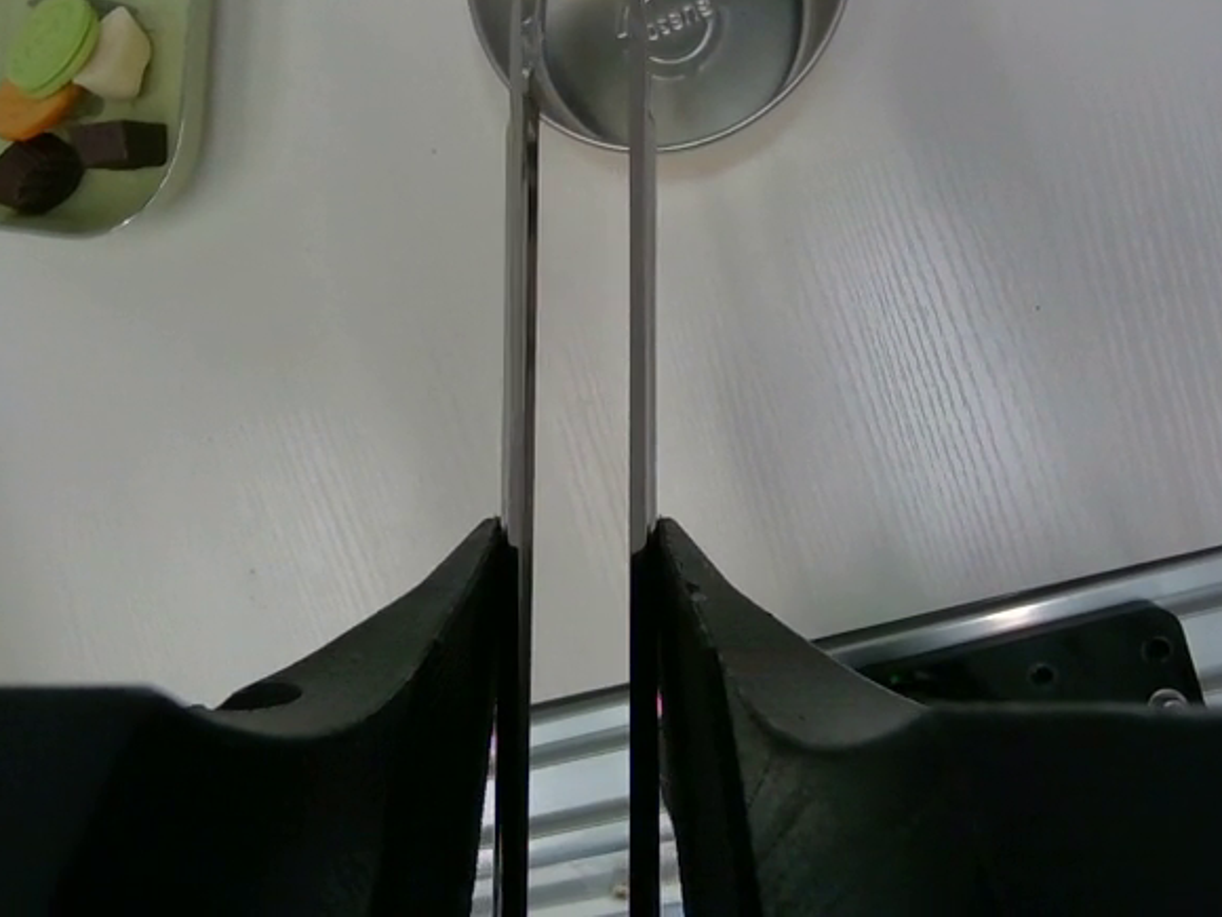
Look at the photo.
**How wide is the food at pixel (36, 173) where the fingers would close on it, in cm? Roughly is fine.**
3 centimetres or so.

